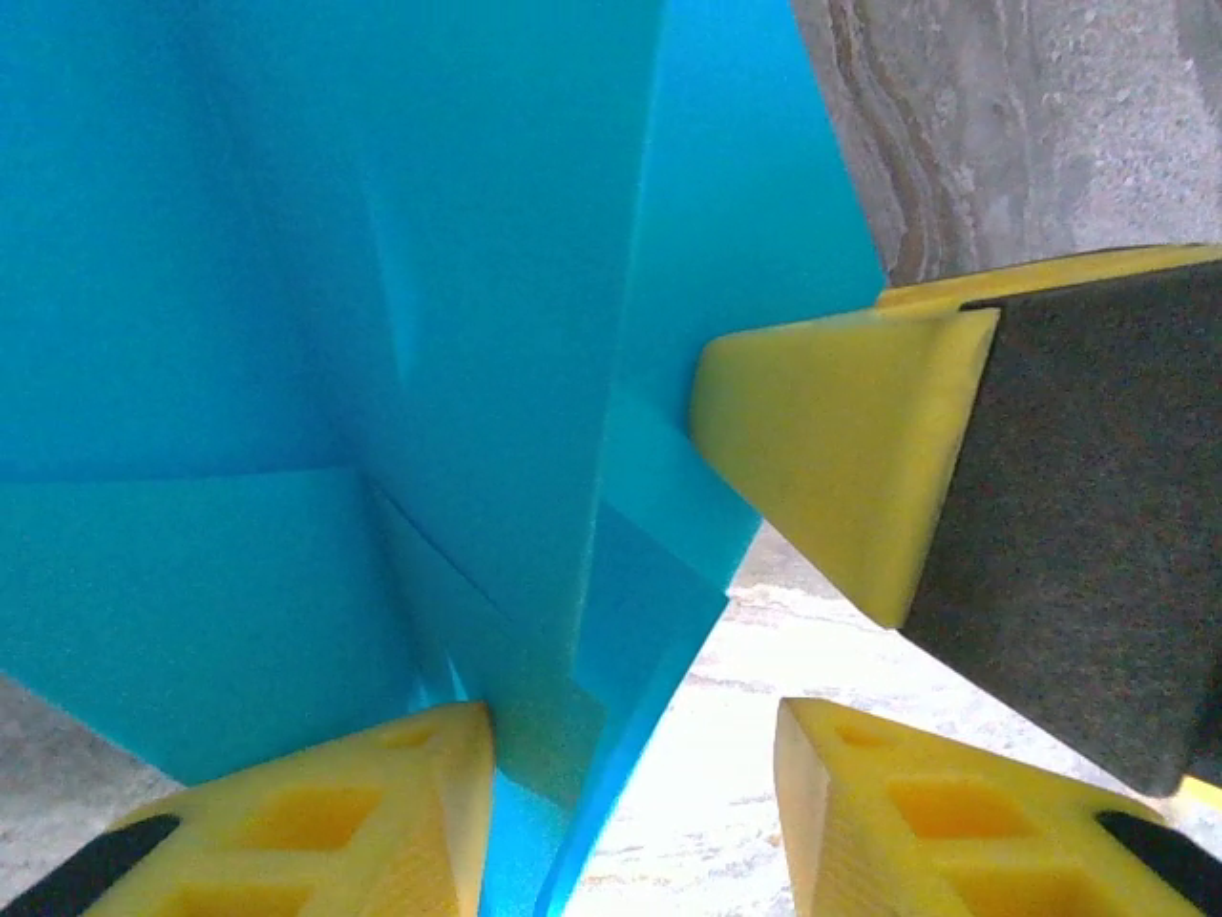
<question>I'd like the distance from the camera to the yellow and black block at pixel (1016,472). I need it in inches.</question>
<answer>2.8 inches</answer>
